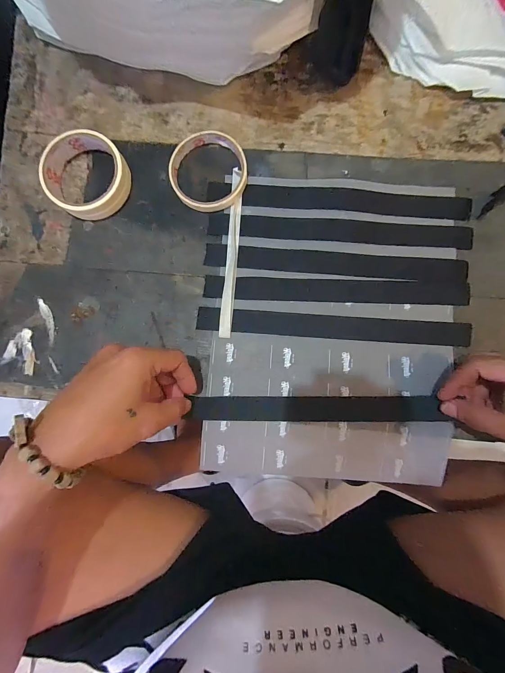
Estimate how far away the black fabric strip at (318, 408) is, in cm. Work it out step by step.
Edges: (191, 408), (439, 408)
Real size: about 25.9 cm
Size in pixels = 439 - 191 = 248 px
Focal length: about 300 px
Distance from the camera = focal length * real size / size in pixels = 300 * 25.9 / 248 = 31.3 cm
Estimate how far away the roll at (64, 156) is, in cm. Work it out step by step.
Edges: (38, 175), (131, 175)
Real size: about 10.2 cm
Size in pixels = 131 - 38 = 93 px
Distance from the camera = focal length * real size / size in pixels = 300 * 10.2 / 93 = 32.9 cm
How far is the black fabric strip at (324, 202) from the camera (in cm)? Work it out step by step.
Edges: (207, 191), (470, 209)
Real size: about 29.3 cm
Size in pixels = sqrt((470 - 207)^2 + (209 - 191)^2) = 264 px
Distance from the camera = focal length * real size / size in pixels = 300 * 29.3 / 264 = 33.3 cm
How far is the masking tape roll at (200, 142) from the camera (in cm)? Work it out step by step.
Edges: (207, 130), (207, 212)
Real size: about 9.2 cm
Size in pixels = 212 - 130 = 82 px
Distance from the camera = focal length * real size / size in pixels = 300 * 9.2 / 82 = 33.7 cm
